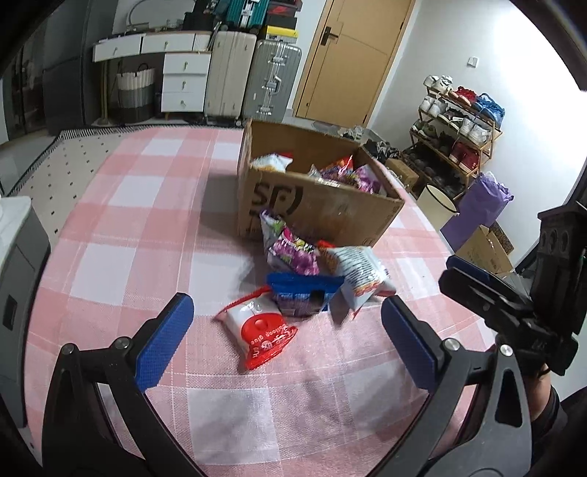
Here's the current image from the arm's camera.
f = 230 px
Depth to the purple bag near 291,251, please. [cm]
27.4 centimeters
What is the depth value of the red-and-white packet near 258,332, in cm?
22.5 centimeters
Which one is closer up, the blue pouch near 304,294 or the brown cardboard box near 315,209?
The blue pouch
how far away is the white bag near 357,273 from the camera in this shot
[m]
0.288 meters
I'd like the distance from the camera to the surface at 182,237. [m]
0.318 meters
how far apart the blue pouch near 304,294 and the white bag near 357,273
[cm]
9.3 centimeters
